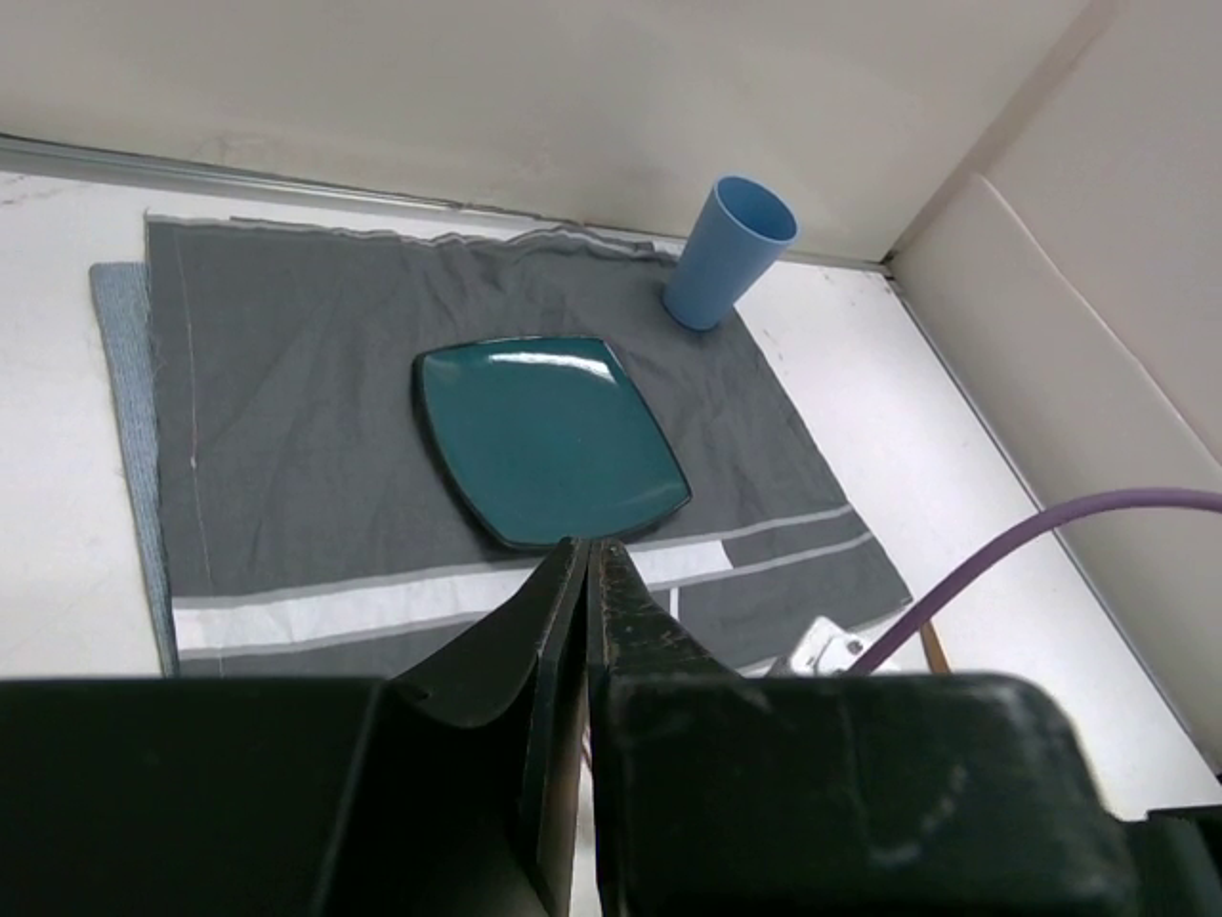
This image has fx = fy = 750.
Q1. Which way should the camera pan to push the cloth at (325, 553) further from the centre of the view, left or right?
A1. right

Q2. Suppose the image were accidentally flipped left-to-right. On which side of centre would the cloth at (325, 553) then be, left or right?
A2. right

